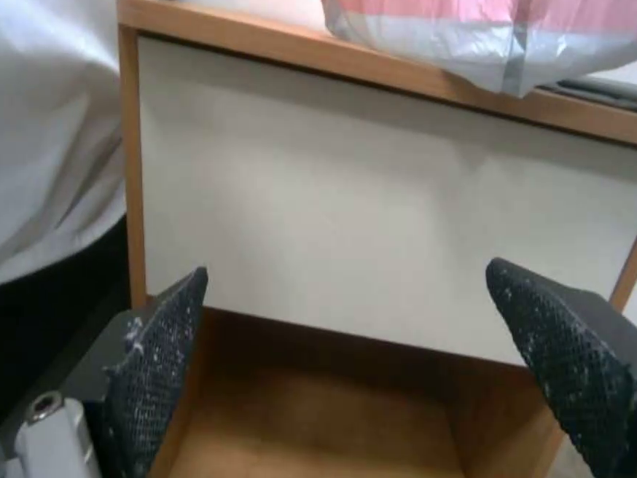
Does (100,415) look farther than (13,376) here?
No

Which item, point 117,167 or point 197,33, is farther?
point 117,167

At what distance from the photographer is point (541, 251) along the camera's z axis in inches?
10.64

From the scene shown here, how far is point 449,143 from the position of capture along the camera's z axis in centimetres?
24.7

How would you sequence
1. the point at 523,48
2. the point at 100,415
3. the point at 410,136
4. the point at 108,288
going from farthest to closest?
1. the point at 108,288
2. the point at 410,136
3. the point at 523,48
4. the point at 100,415

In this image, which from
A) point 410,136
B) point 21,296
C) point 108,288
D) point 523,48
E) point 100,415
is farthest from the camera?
point 108,288

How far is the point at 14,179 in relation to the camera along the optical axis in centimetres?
23.6

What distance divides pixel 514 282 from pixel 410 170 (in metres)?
0.153

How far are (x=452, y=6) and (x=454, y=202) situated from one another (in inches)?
3.94

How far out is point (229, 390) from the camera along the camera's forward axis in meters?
0.522

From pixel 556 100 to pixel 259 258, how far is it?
21.9 centimetres

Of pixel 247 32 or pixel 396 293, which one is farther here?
pixel 396 293

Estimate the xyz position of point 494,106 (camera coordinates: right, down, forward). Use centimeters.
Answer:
(11.2, -6.4, 22.5)

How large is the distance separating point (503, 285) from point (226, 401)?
0.467 m

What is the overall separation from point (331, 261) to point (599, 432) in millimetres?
207

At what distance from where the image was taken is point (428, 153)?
0.250 metres

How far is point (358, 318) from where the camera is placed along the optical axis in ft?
0.966

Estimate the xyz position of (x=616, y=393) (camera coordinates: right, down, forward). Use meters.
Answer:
(0.064, 0.025, 0.074)

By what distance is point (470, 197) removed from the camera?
259 mm

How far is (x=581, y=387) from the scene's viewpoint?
84 millimetres

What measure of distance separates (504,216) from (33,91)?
1.128 ft

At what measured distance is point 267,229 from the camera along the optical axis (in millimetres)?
272

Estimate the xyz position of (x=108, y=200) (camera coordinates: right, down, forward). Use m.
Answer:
(-0.201, -0.028, 0.339)
